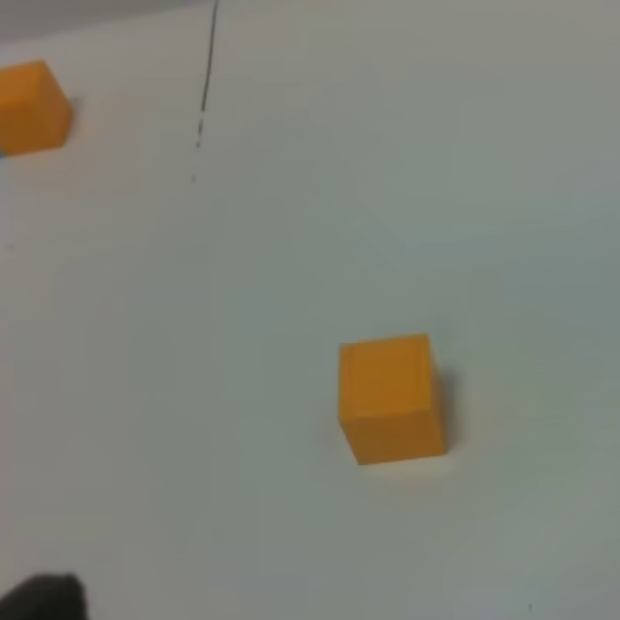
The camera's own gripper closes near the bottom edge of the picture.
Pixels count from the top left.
How far is the orange cube located at [391, 412] from my fingertips? [cm] Number only.
21.0
